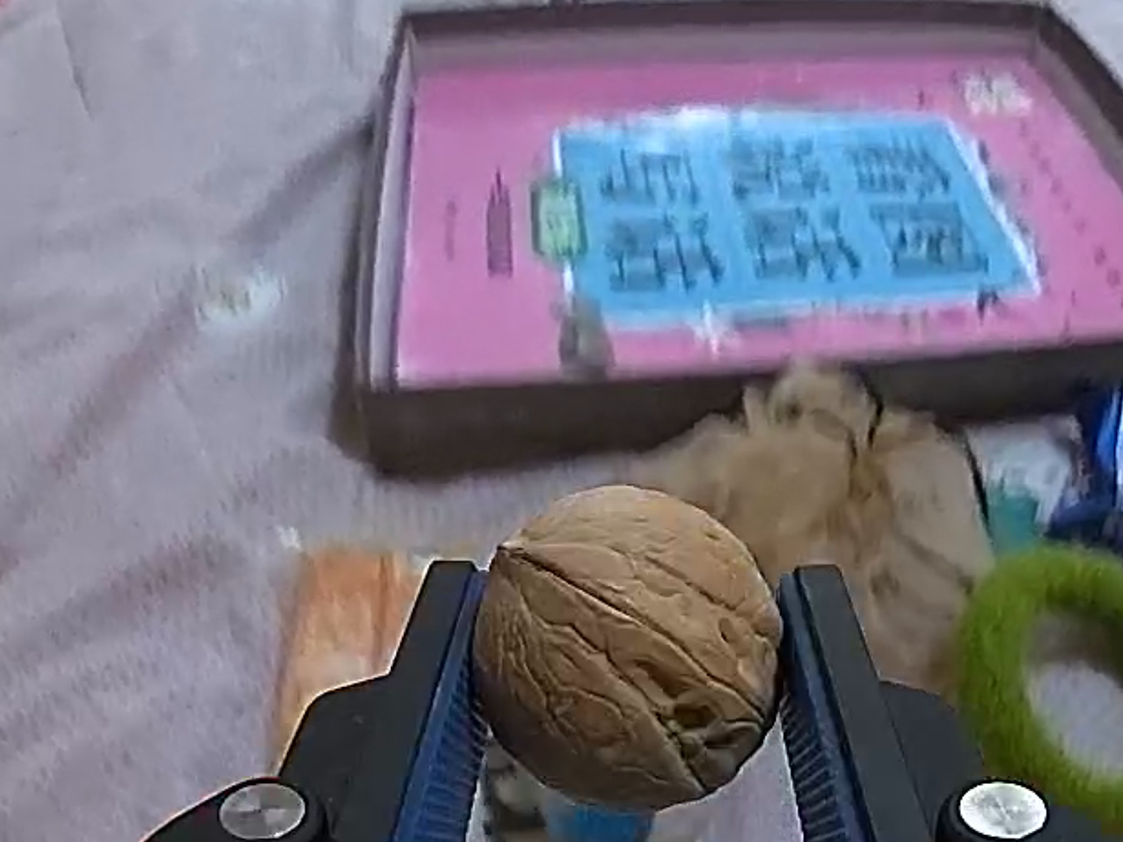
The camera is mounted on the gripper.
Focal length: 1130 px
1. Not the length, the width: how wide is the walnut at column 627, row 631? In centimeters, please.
2.8 cm
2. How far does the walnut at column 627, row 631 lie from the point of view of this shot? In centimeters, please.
9.8 cm
